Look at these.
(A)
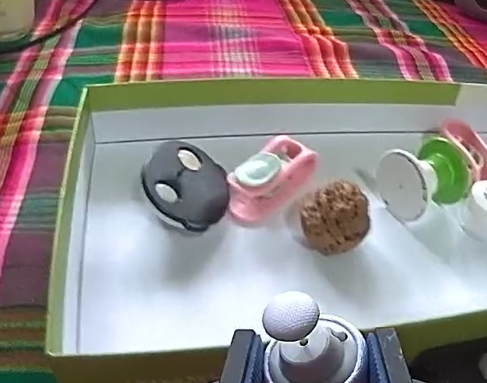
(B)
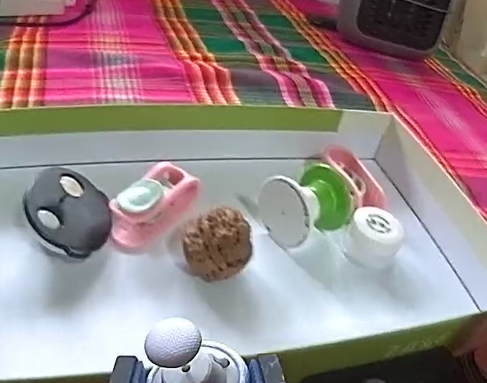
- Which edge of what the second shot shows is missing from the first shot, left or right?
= right
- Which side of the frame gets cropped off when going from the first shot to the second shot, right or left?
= left
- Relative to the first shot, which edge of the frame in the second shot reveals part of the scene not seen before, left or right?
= right
